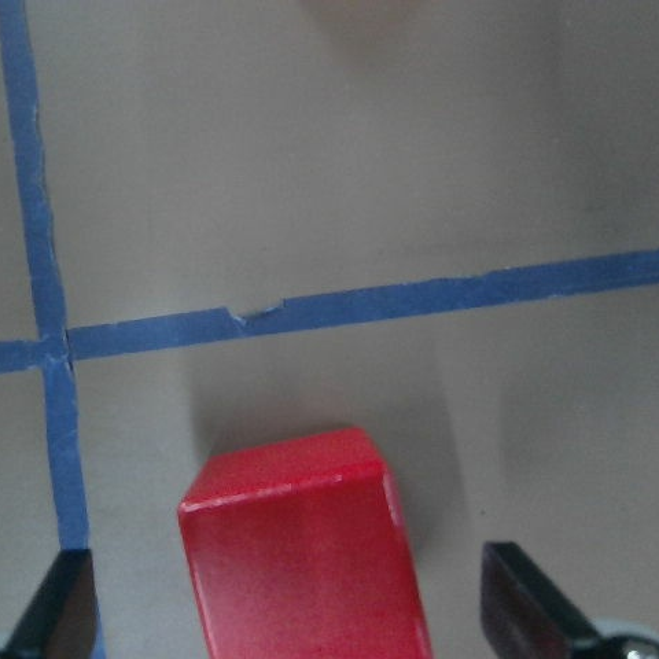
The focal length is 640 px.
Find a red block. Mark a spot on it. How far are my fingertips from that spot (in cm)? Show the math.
Where the fingertips would meet: pixel (283, 559), depth ≈ 16.0 cm
Red block: pixel (301, 549), depth ≈ 14.0 cm
Ahead = object depth - fingertip depth = 14.0 - 16.0 = -2.0 cm
Right of the fingertips ≈ 0.3 cm
Down from the fingertips ≈ -0.9 cm
Straight-line distance = sqrt(ahead^2 + right^2 + down^2) = sqrt((-2.0)^2 + 0.3^2 + (-0.9)^2) = 2.2 cm
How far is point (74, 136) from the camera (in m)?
0.193
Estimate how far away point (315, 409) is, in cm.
18.7
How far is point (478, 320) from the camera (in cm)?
18.2
